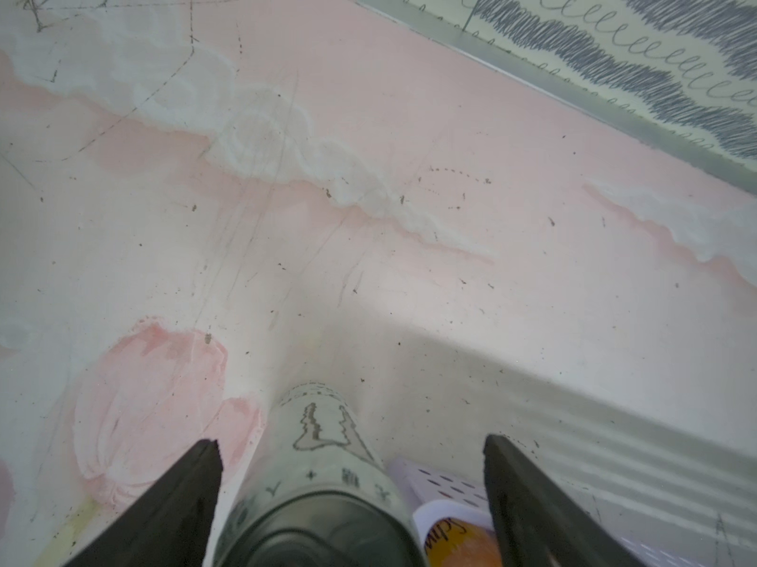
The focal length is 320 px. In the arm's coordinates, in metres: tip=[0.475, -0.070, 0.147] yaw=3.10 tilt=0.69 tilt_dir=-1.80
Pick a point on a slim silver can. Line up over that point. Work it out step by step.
Slim silver can: pixel (325, 467)
Where the gripper would land: (351, 456)
Error right in the picture: about -0.008 m
Error up in the picture: about 0.001 m
Picture right, in the arm's axes = (cos(yaw), sin(yaw)) = (cos(3.10), sin(3.10)) = (-0.999, 0.042)
Picture up, in the arm's axes = (-sin(yaw), cos(yaw)) = (-0.042, -0.999)
Move = error right * picture right + error up * picture up = -0.008 * (-0.999, 0.042) + 0.001 * (-0.042, -0.999) = (0.008, -0.001) m
Goal = tip + move = (0.475, -0.070) + (0.008, -0.001) = (0.483, -0.071) m
Distance to move = sqrt(0.008^2 + (-0.001)^2) = 0.008 m
Already lined up (within 0.02 m)? 0.008 < 0.02, so yes
